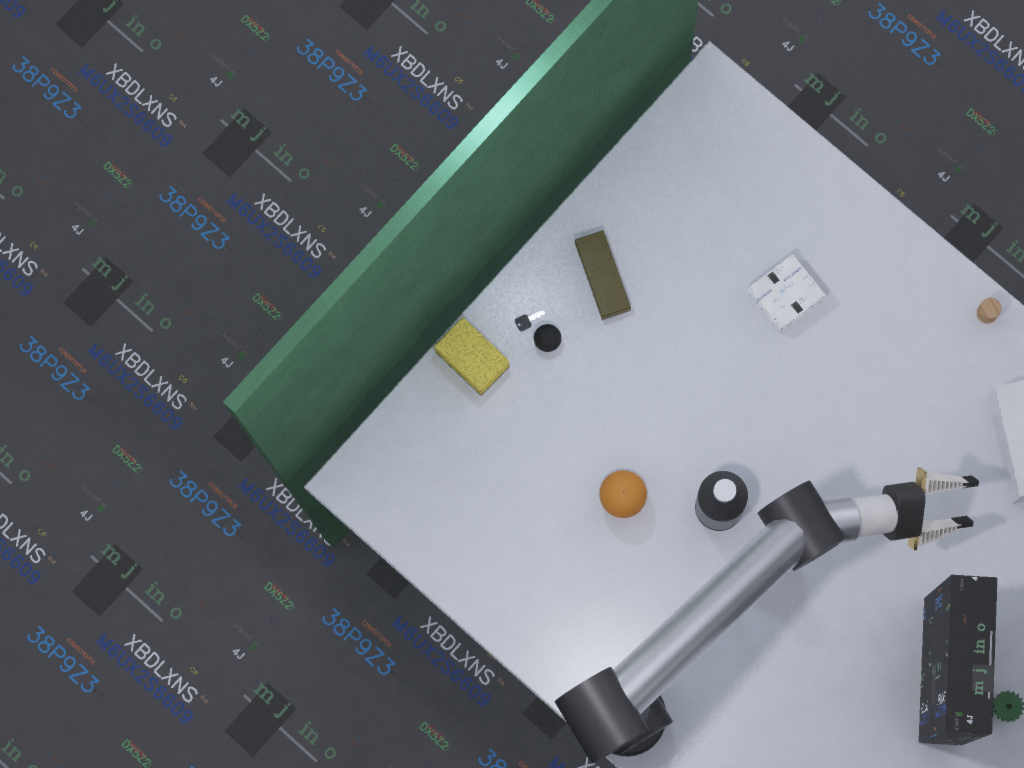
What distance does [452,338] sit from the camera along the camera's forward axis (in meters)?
3.965

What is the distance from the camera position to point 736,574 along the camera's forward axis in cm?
361.3

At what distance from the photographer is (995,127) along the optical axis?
4929 millimetres

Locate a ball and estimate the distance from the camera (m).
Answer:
(547, 338), 3.963 m

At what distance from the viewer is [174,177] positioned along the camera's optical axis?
4.950m

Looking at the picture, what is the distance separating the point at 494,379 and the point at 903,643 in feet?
2.232

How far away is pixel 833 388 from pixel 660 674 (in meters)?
0.651

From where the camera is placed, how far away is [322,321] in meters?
3.489

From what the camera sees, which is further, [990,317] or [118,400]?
[118,400]

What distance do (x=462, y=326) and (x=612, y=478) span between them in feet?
0.996

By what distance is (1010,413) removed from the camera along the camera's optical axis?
3.892 meters

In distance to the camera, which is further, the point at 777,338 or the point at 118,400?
the point at 118,400

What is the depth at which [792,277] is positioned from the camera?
3979 mm

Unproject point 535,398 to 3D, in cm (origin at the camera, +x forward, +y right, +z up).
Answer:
(398.9, 3.3, -2.1)

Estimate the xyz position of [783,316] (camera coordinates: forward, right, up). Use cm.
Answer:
(397.0, 38.3, 9.5)

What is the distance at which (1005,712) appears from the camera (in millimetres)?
3876

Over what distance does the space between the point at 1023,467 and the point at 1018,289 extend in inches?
41.37

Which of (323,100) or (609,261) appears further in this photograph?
(323,100)

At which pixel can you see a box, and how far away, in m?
(786, 293), 3.976 m
